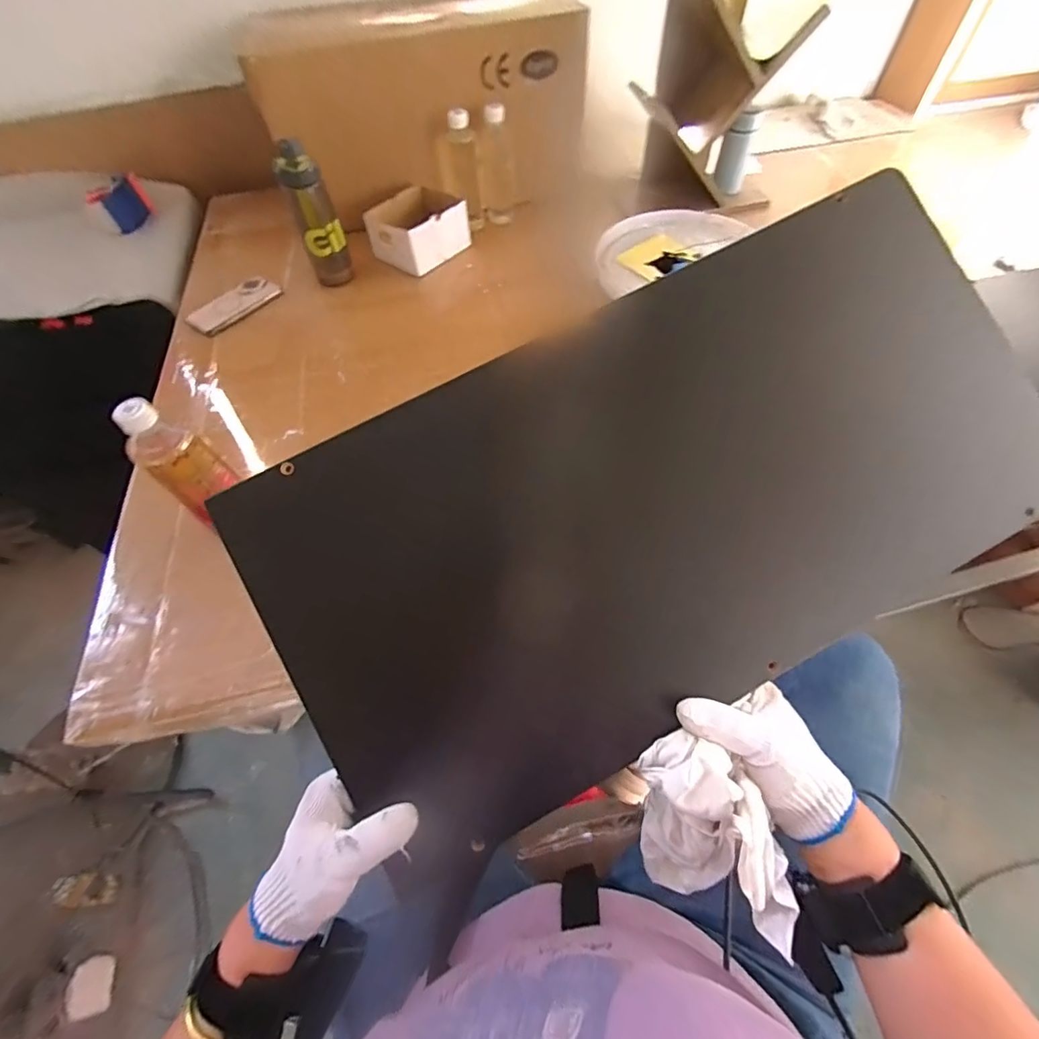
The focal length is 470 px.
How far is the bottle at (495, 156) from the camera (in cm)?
92.5
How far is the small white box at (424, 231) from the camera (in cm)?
89.5
